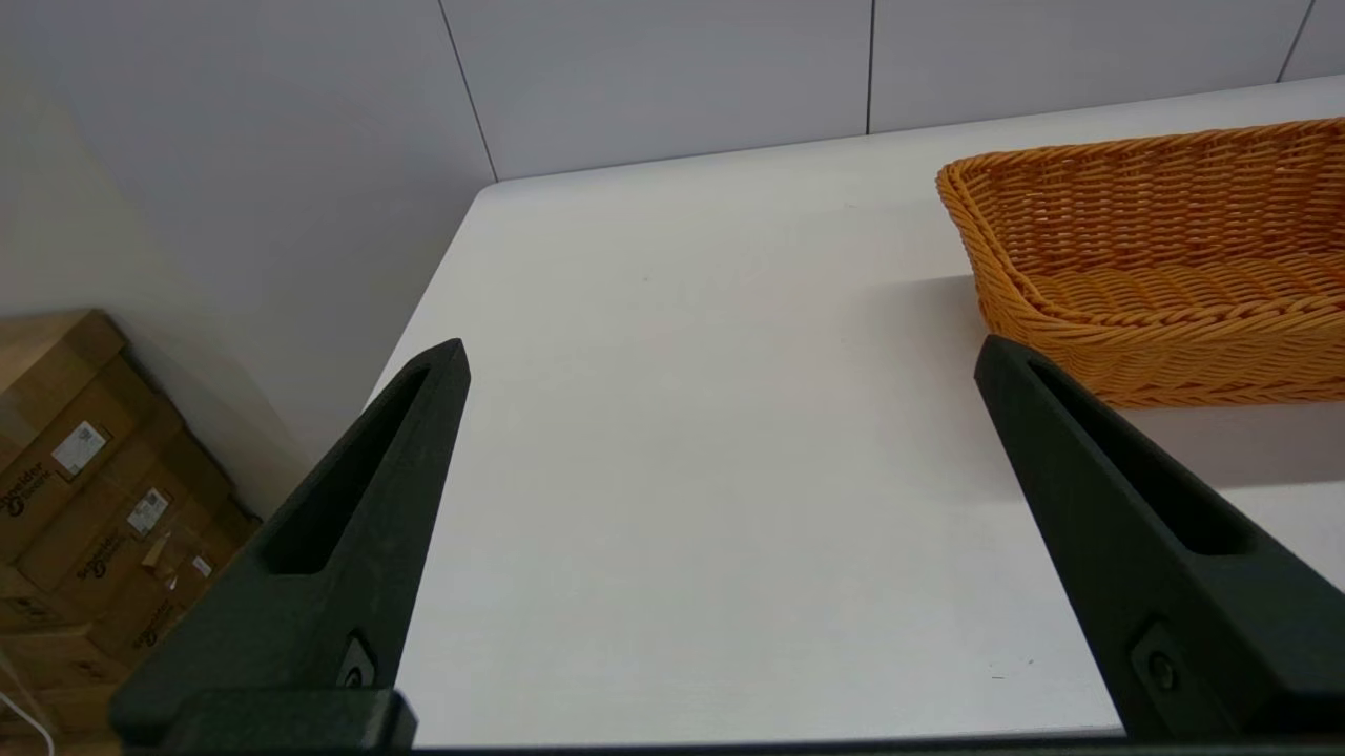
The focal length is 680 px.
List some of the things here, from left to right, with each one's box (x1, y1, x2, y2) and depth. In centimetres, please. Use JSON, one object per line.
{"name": "brown cardboard box", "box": [0, 357, 154, 564], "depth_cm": 87.2}
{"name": "brown cardboard box", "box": [0, 310, 124, 470], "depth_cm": 84.4}
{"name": "brown cardboard box", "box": [0, 625, 129, 691], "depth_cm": 91.7}
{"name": "brown cardboard box", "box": [18, 397, 183, 592], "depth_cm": 84.7}
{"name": "brown cardboard box", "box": [20, 430, 228, 616], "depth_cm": 105.5}
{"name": "brown cardboard box", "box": [35, 685, 118, 735], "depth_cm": 101.0}
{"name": "brown cardboard box", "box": [88, 570, 185, 669], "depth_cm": 97.3}
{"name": "brown cardboard box", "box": [142, 499, 258, 608], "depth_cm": 106.1}
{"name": "brown wicker basket", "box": [937, 119, 1345, 406], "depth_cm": 45.1}

